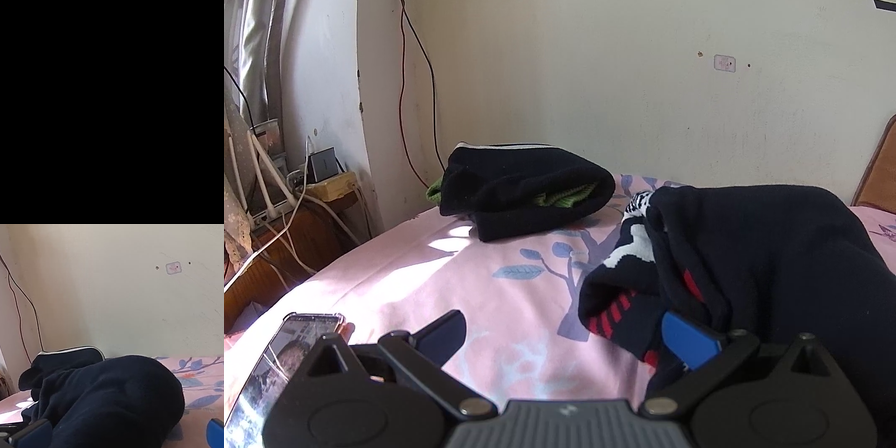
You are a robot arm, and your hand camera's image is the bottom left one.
The depth of point (186,441) is 22 cm.
Point (16,349) appears at a camera distance of 91 cm.
Looking through the camera, point (212,317) is about 49 cm away.
The distance from the camera to point (129,293) is 61 cm.
